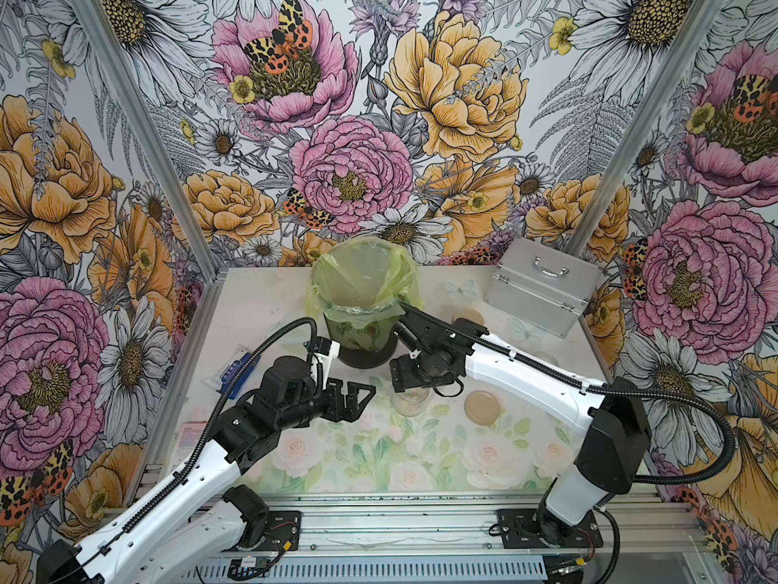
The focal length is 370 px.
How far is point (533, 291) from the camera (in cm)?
101.4
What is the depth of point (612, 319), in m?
1.037
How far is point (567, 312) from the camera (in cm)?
98.6
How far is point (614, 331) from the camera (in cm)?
102.8
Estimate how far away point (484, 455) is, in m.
0.855
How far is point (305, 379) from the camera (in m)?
0.570
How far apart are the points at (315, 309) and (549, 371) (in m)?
0.493
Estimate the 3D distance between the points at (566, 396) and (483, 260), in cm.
84.6
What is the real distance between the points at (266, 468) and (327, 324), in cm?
35.6
